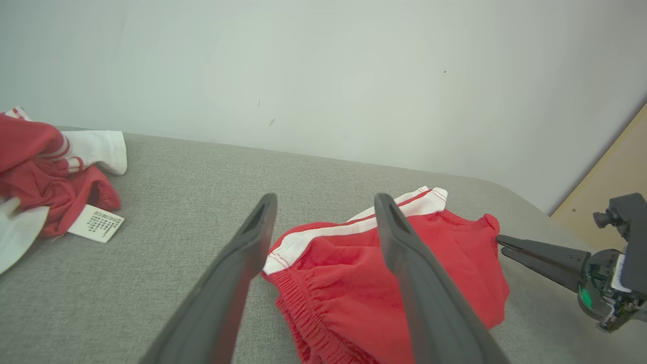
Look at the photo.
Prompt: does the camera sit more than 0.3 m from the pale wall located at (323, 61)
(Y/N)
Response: Y.

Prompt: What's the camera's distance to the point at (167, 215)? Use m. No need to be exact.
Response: 0.22 m.

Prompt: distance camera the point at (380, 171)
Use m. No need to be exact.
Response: 0.44 m.

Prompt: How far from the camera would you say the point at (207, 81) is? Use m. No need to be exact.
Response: 0.43 m.

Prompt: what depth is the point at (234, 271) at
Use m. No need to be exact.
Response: 0.07 m.

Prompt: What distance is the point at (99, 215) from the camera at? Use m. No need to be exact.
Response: 0.19 m.

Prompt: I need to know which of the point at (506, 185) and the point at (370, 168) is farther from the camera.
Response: The point at (506, 185).

